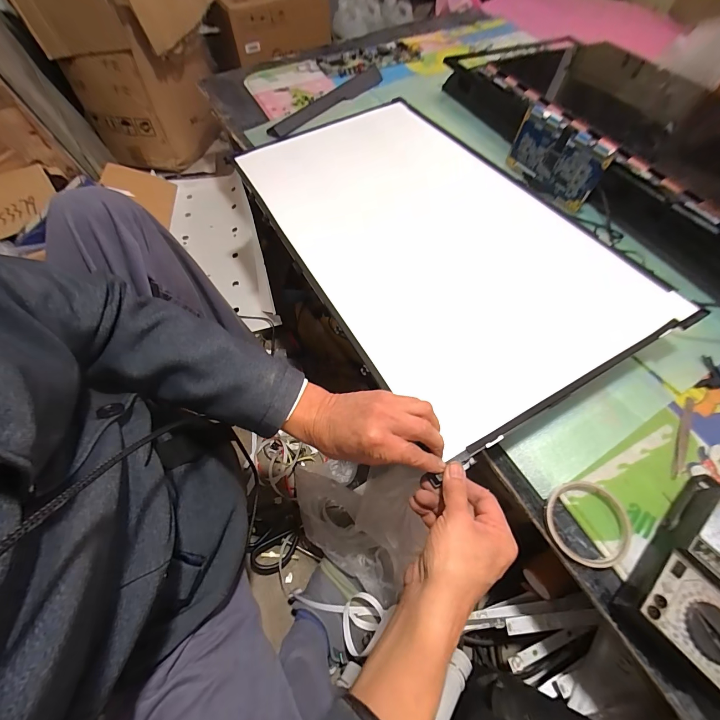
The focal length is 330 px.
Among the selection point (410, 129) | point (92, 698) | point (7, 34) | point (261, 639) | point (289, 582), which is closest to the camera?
point (92, 698)

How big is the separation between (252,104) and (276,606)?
1112 mm

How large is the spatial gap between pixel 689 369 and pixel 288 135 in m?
0.825

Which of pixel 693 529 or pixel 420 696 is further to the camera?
pixel 693 529

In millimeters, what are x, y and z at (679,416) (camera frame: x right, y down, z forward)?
(423, 75, 442)

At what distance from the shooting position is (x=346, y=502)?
55.6cm

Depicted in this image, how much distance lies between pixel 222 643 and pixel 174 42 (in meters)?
1.262

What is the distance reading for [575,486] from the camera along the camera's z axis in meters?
0.393

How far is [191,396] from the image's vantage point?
0.325 m

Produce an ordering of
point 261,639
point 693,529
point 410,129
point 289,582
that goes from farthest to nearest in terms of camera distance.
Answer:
point 410,129, point 289,582, point 261,639, point 693,529

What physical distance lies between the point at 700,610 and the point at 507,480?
0.189 meters

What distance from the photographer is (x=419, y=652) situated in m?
0.239

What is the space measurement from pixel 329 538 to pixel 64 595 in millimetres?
427

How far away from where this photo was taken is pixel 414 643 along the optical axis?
0.802 feet

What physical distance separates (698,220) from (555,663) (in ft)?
2.304

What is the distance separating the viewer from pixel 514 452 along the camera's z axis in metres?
0.423

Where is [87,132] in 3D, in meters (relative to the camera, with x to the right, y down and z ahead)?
(-0.818, -0.685, 1.005)

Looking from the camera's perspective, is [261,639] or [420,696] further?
[261,639]

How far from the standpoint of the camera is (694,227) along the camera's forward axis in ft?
1.708

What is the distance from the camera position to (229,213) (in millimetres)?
1064

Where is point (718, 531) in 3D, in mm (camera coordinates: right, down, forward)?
(366, 175, 341)

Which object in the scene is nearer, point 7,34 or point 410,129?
point 410,129

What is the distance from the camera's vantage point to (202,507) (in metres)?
0.369
